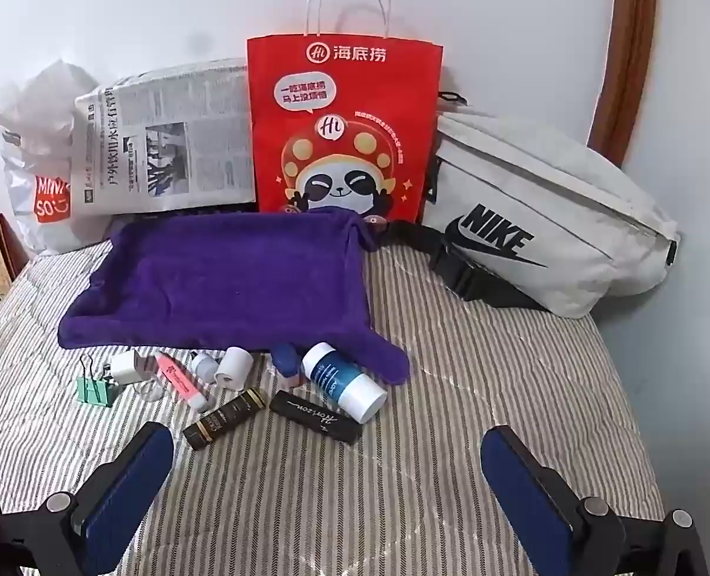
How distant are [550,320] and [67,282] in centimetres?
67.7

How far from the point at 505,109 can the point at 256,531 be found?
62.5 centimetres

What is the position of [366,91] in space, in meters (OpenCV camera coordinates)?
(0.017, -0.239, 0.392)

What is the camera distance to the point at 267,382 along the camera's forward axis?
324 millimetres

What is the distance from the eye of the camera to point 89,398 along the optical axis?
0.919 feet

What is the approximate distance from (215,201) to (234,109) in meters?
0.136

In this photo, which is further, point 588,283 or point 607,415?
point 588,283

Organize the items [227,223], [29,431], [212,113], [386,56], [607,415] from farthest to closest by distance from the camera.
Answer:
[227,223]
[212,113]
[386,56]
[607,415]
[29,431]

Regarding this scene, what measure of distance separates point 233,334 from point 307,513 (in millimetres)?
177

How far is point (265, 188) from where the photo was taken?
0.476 metres

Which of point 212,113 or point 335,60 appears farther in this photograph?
point 212,113

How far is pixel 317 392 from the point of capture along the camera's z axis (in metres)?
0.320

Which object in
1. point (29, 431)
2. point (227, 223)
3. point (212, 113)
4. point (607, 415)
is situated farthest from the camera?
point (227, 223)

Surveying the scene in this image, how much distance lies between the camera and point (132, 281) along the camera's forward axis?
1.350 feet

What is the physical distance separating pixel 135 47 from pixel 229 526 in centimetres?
64.1

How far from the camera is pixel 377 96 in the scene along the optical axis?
0.395m

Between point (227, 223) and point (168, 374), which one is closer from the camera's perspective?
point (168, 374)

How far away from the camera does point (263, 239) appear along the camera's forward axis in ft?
1.567

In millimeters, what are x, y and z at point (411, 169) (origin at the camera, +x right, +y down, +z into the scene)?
(75, -156, 455)

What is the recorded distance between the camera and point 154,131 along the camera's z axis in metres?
0.408

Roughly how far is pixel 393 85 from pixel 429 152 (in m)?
0.100

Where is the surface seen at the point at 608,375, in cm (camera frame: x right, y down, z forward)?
(31.2, 9.7, 35.3)

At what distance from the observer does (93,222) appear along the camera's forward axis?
1.459ft
